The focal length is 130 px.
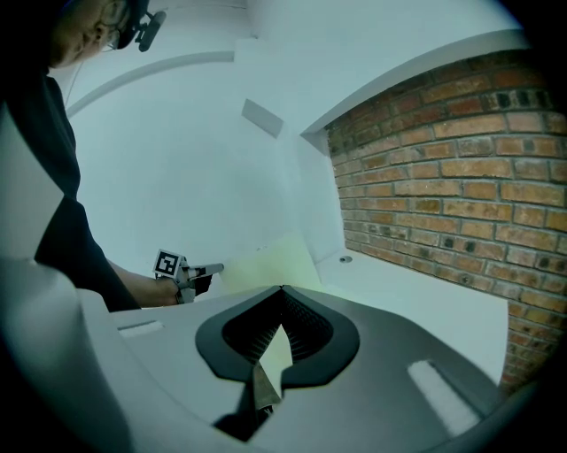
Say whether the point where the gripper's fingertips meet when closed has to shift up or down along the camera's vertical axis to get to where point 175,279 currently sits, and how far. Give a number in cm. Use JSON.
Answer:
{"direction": "down", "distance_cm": 8.6}

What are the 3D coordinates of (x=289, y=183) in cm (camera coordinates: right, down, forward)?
(3.0, -22.6, 72.7)

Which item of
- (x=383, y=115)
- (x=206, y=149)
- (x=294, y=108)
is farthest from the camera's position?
(x=206, y=149)

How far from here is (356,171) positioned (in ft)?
1.800

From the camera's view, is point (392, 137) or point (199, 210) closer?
point (392, 137)

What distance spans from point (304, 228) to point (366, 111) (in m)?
0.608

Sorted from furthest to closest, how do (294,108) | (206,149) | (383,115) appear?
(206,149) > (294,108) > (383,115)

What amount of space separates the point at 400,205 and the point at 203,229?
0.897 m

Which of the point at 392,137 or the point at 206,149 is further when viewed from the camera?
the point at 206,149

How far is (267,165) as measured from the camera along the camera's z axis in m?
0.700

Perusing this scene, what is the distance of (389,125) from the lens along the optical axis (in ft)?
1.119

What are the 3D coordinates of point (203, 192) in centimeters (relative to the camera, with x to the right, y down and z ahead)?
(-40.7, -16.0, 60.9)

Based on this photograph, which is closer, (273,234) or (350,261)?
(350,261)

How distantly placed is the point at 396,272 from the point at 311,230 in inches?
17.48

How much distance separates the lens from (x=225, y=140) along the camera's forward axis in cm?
60.3

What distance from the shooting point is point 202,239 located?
2.095 ft

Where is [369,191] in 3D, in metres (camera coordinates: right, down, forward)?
(0.378, -0.143, 0.522)

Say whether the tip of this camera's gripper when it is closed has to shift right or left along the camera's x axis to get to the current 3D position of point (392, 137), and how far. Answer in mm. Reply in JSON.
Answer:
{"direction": "right", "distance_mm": 399}

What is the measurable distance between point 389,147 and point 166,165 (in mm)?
999

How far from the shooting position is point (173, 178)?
1.780 feet

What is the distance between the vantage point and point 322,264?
0.682 meters

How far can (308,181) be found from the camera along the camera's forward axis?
2.125 ft

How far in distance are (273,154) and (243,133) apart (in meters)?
0.203

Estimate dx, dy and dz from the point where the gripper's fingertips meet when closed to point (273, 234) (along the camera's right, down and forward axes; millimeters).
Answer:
(-54, 10, 660)

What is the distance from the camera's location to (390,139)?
1.191ft

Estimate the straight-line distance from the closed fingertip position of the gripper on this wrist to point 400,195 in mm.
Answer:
559

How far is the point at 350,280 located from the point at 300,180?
51.4cm
